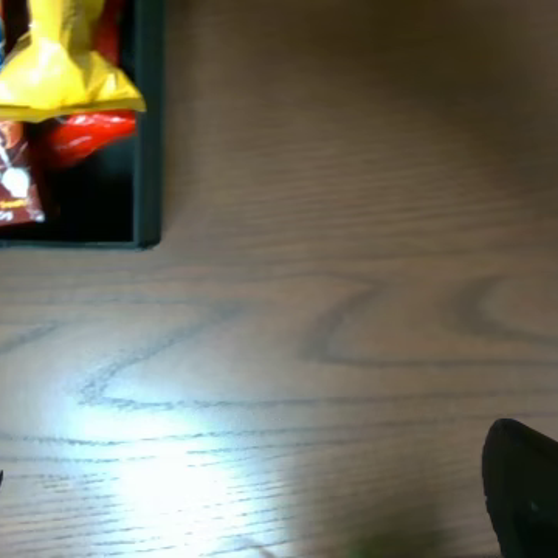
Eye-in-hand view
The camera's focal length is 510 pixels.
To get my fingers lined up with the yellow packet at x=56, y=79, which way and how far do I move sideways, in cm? left: 6.8 cm
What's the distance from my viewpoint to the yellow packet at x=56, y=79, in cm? 19.4 cm
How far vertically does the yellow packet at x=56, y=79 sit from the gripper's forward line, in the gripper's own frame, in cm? up: 6.0 cm
